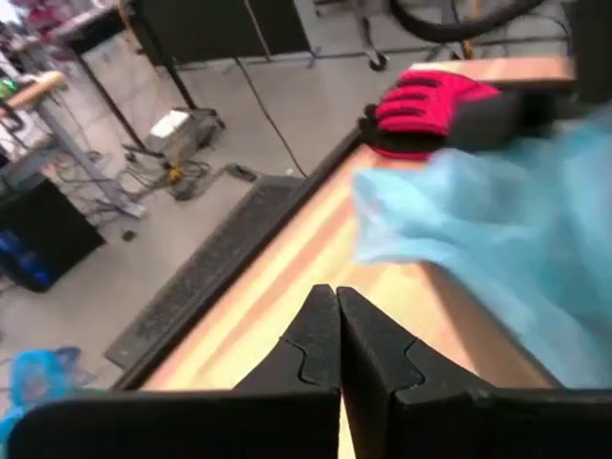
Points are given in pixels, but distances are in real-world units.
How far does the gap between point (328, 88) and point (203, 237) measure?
145.5 cm

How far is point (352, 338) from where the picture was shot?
3.15 inches

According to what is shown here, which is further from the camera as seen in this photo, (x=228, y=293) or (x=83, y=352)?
(x=83, y=352)

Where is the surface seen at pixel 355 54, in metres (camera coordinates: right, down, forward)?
(0.374, -1.337, 3.158)

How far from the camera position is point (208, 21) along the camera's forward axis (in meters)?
3.61

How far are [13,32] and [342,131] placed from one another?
2332mm

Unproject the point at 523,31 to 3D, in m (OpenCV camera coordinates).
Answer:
(1.219, -1.111, 2.315)

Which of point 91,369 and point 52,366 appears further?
point 91,369

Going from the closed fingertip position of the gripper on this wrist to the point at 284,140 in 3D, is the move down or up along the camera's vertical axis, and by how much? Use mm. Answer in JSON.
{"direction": "up", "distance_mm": 560}

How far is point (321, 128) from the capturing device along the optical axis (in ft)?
8.16

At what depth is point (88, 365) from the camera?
171.0 cm

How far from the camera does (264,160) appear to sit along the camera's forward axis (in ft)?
8.05

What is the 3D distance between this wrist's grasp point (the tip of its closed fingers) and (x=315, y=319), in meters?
0.03

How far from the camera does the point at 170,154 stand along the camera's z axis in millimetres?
2817

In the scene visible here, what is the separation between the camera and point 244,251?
58.5 cm

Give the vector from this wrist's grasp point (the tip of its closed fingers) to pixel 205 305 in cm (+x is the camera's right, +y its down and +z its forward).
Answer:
(-14.0, 7.9, 42.8)

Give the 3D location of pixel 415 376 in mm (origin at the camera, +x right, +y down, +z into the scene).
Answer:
(16, 22, 60)

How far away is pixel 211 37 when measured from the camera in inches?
146.92

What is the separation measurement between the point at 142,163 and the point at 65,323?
1337 millimetres

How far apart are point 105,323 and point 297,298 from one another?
169.0cm

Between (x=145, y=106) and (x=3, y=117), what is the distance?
1681 millimetres

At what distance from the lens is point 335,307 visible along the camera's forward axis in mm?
89

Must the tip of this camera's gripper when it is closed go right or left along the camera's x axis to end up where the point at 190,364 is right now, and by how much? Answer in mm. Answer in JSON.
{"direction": "left", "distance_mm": 146}

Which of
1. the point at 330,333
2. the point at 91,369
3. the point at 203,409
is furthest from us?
the point at 91,369

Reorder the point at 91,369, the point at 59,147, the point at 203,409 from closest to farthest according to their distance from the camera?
1. the point at 203,409
2. the point at 91,369
3. the point at 59,147

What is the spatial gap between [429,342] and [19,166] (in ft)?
8.05

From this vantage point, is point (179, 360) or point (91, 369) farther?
point (91, 369)
